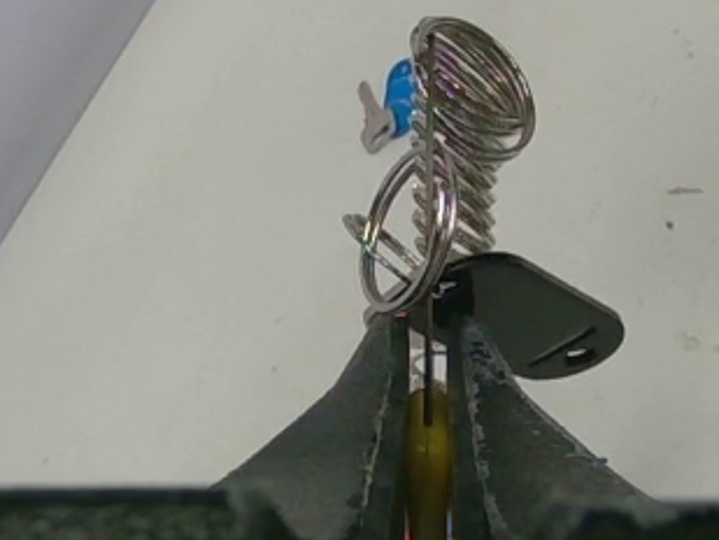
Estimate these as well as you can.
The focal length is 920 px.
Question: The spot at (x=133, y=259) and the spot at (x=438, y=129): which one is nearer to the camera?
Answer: Of the spot at (x=133, y=259) and the spot at (x=438, y=129), the one in front from the camera's view is the spot at (x=438, y=129).

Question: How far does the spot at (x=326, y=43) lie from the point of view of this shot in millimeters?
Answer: Relative to the camera, the spot at (x=326, y=43) sits at a depth of 558 millimetres.

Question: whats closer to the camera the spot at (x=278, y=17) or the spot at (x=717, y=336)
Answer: Out of the spot at (x=278, y=17) and the spot at (x=717, y=336), closest to the camera is the spot at (x=717, y=336).

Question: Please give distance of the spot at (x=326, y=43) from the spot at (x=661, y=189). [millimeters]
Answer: The distance of the spot at (x=326, y=43) from the spot at (x=661, y=189) is about 253 millimetres.

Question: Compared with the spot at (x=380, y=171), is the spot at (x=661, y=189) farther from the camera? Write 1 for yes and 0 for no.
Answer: 0

